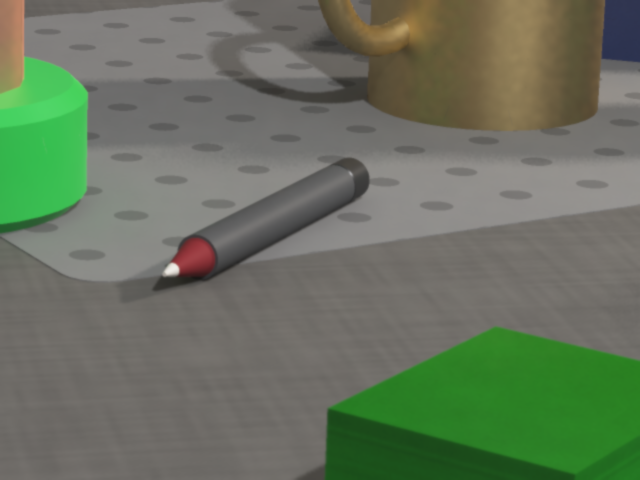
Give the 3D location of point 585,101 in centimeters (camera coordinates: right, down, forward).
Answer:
(8.7, -4.5, 86.6)

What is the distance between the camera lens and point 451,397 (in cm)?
52.2

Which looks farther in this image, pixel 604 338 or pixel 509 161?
pixel 509 161

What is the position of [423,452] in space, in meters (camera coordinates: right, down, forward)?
(0.020, 0.041, 0.503)

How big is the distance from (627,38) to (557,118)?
0.108 metres

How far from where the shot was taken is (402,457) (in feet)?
1.662

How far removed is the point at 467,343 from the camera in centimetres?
55.4

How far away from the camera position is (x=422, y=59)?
0.851 metres

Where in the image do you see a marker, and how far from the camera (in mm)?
[268, 220], 709 mm

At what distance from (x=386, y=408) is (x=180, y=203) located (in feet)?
0.823

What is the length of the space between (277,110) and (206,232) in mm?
185

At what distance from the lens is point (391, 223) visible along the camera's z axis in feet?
2.442

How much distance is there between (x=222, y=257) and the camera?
0.686 metres

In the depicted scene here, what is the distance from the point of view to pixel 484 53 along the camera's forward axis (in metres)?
0.843

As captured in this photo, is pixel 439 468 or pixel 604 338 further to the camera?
pixel 604 338

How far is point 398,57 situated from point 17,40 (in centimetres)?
16.7

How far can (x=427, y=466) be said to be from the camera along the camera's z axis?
0.504 metres

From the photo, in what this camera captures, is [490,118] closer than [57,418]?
No
